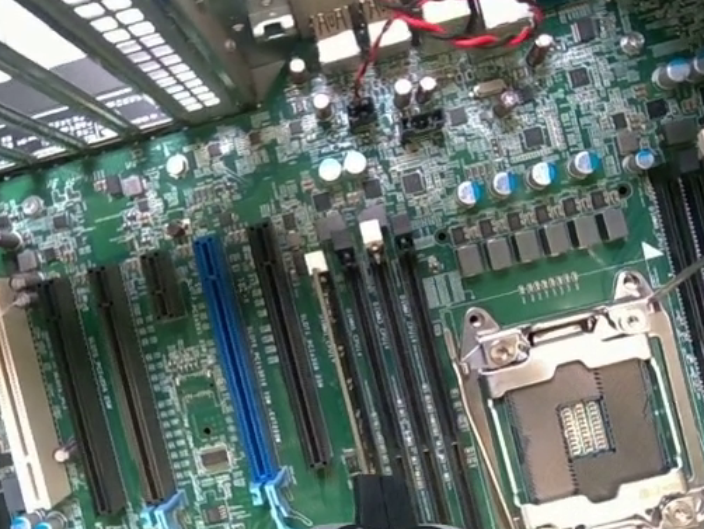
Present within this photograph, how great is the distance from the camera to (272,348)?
206 millimetres

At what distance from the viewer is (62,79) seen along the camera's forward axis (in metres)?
0.153

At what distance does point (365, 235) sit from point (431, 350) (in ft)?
0.160

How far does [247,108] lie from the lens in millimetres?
207

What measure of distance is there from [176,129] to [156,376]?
95 mm

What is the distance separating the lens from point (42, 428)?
0.200 metres

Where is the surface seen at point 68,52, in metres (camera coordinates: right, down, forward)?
(-0.076, -0.057, 0.147)

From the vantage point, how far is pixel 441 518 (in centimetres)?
19.8

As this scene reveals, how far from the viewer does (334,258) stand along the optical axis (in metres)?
0.205

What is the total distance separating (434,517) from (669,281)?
115 mm

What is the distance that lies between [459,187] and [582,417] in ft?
0.311

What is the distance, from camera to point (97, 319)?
20.6 cm

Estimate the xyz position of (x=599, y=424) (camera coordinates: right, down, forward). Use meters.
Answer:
(0.090, 0.058, 0.199)

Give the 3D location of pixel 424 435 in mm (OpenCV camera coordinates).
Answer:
(26, 62, 199)

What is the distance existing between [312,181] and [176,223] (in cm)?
5.3

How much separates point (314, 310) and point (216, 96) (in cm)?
8.3

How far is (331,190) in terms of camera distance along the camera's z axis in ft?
0.678

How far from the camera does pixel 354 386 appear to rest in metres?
0.202
